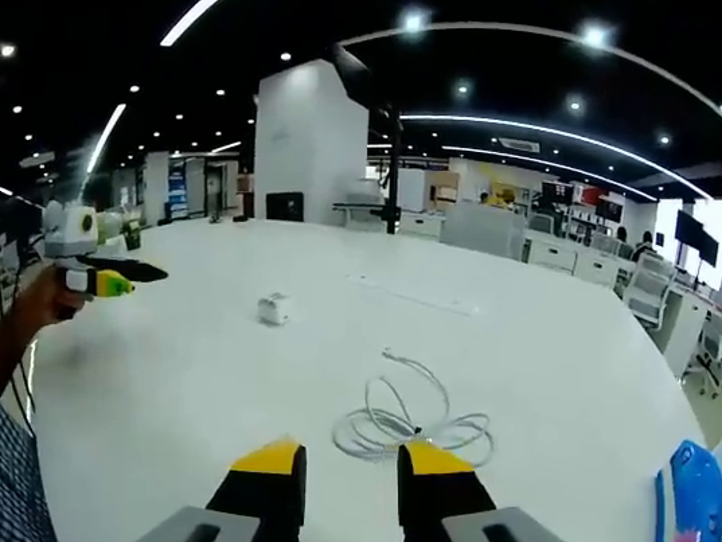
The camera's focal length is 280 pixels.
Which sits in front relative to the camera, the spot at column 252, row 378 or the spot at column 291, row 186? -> spot at column 252, row 378
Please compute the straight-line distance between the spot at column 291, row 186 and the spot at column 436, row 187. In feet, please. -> 5.5
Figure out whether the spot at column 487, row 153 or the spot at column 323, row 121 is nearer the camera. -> spot at column 323, row 121
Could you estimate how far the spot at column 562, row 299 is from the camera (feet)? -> 1.9
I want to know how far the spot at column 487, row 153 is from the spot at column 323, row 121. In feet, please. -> 13.6
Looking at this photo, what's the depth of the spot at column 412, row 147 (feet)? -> 18.0
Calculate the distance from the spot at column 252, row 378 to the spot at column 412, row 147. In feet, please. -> 19.7
